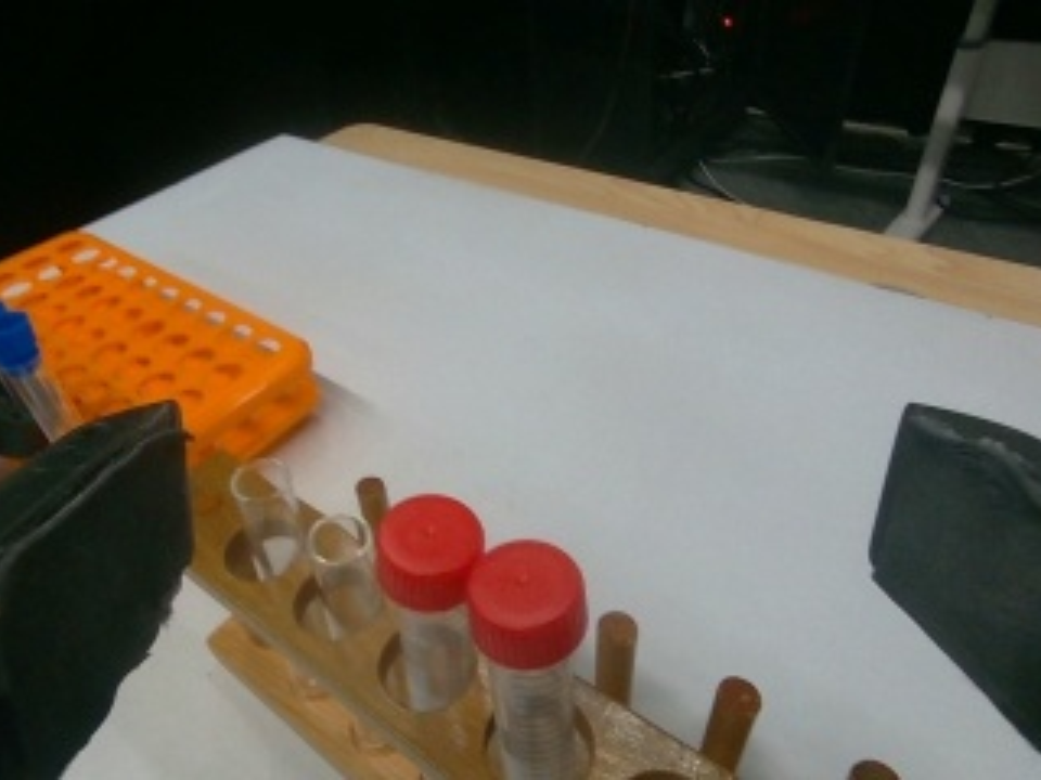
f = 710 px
Exceeds 0.04m in width: the red cap at x=528, y=602?
Options: Yes | No
=> No
Please report the distance between the lens and the red cap at x=528, y=602.
Options: 0.119m | 0.177m | 0.080m | 0.264m
=> 0.119m
